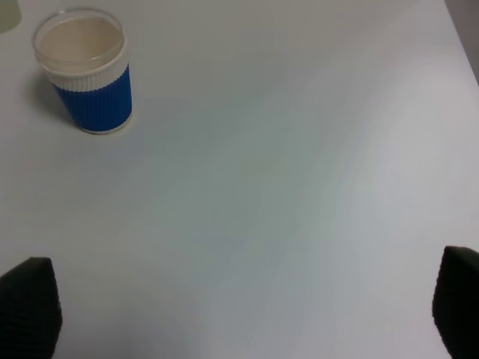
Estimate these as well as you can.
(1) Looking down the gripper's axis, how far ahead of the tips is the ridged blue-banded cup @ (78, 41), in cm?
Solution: around 30.9 cm
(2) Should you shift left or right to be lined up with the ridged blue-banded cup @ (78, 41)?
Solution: left
